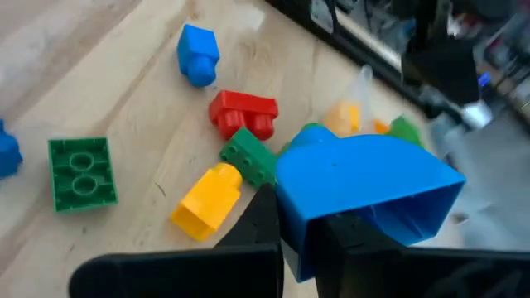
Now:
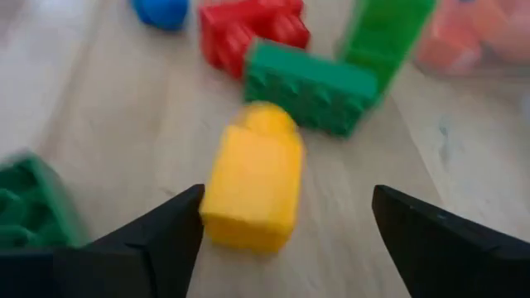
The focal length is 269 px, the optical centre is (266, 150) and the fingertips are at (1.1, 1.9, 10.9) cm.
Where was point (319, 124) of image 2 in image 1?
[254, 183]
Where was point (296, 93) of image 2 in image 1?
[249, 164]
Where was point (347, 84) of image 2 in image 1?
[275, 171]
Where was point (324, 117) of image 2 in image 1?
[258, 181]
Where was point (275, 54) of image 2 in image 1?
[248, 140]
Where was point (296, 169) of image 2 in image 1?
[232, 204]
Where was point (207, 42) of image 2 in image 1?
[215, 109]
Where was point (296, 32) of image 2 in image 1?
[266, 129]
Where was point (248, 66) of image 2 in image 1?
[231, 140]
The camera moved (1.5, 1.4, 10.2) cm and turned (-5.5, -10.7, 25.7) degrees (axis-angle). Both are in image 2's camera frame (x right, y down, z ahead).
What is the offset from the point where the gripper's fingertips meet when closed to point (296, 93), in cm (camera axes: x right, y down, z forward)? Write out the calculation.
In image 1: (249, 164)
Lens distortion: small
With the camera's turn undone = (249, 164) rotated by (5.5, 10.7, -25.7) degrees = (300, 134)
Shift in y = 134 - 93 = 41 px
Pixels from centre = 134 - 150 = -16 px
Depth = (focal length * move down - pixels from centre * move ahead) / shift = (269 * 1.4 - (-16) * 10.2) / 41 = (376.6 - (-163.2)) / 41 = 539.8 / 41 = 13.2 cm
Right of the camera = (x - centre x) * depth / focal length = (296 - 266) * 13.2 / 269 = 1.5 cm
Down from the camera = (y - centre y) * depth / focal length = (93 - 150) * 13.2 / 269 = -2.8 cm
Offset = (right, down, depth) - fingertips = (1.5, -2.8, 13.2) - (1.1, 1.9, 10.9) = (0.4, -4.7, 2.3) cm
Between the fingers? no
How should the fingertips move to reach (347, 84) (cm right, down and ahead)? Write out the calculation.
In image 1: (275, 171)
Lens distortion: small
With the camera's turn undone = (275, 171) rotated by (5.5, 10.7, -25.7) degrees = (327, 129)
Shift in y = 129 - 84 = 45 px
Pixels from centre = 129 - 150 = -21 px
Depth = (focal length * move down - pixels from centre * move ahead) / shift = (269 * 1.4 - (-21) * 10.2) / 45 = (376.6 - (-214.2)) / 45 = 590.8 / 45 = 13.1 cm
Right of the camera = (x - centre x) * depth / focal length = (347 - 266) * 13.1 / 269 = 3.9 cm
Down from the camera = (y - centre y) * depth / focal length = (84 - 150) * 13.1 / 269 = -3.2 cm
Offset = (right, down, depth) - fingertips = (3.9, -3.2, 13.1) - (1.1, 1.9, 10.9) = (2.8, -5.1, 2.2) cm
Between the fingers? no
